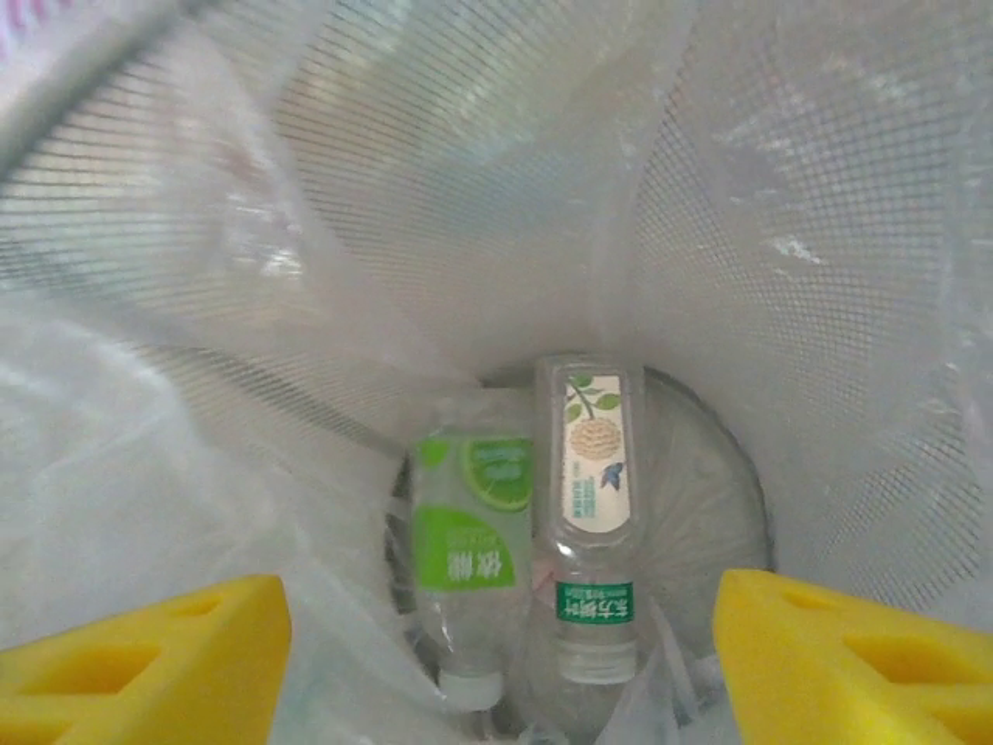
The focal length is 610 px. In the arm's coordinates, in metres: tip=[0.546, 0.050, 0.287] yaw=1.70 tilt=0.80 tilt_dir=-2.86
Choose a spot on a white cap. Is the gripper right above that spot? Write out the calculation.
White cap: pixel (467, 691)
Going straight down, the gripper lands at: (569, 590)
Offset right in the picture ≈ -0.052 m
Offset up in the picture ≈ -0.046 m
Picture right, in the arm's axes = (cos(yaw), sin(yaw)) = (cos(1.70), sin(1.70)) = (-0.129, 0.992)
Picture up, in the arm's axes = (-sin(yaw), cos(yaw)) = (-0.992, -0.129)
Move = offset right × picture right + offset up × picture up = -0.052 × (-0.129, 0.992) + (-0.046) × (-0.992, -0.129) = (0.052, -0.046) m
Target = tip + move = (0.546, 0.050) + (0.052, -0.046) = (0.598, 0.004) m
Length of the move = √(0.052² + (-0.046)²) = 0.069 m
Lined up (within 0.02 m)? 0.069 ≥ 0.02, so no
